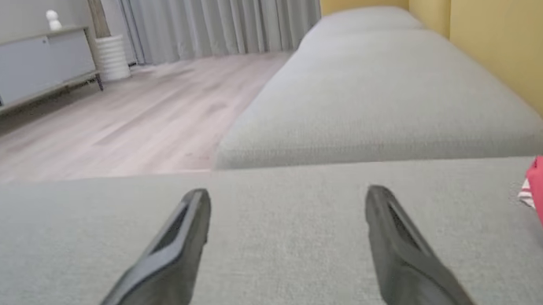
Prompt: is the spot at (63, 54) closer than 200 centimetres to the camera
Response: No.

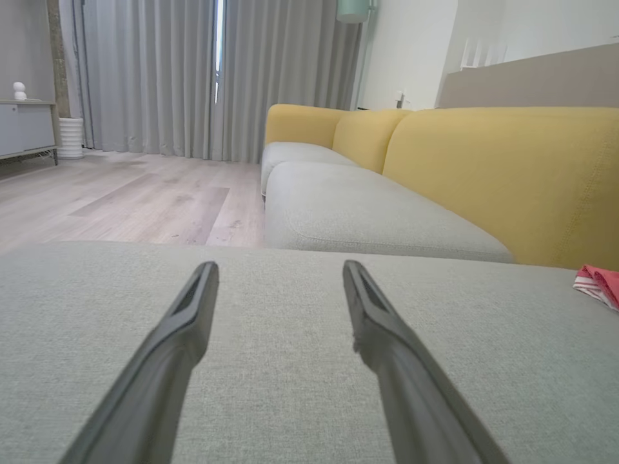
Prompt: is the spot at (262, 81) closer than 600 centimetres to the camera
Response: Yes.

